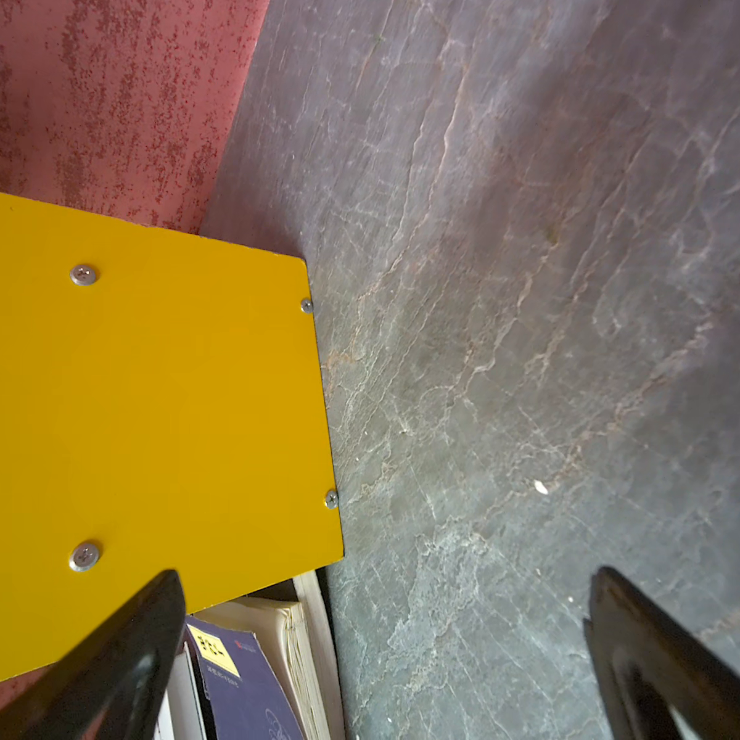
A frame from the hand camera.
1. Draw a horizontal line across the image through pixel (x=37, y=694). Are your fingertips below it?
No.
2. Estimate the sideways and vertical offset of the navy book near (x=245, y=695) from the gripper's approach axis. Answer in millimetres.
Left 94 mm, then down 245 mm.
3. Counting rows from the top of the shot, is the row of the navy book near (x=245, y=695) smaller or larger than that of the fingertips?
Larger.
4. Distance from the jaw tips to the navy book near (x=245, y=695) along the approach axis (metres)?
0.103 m.
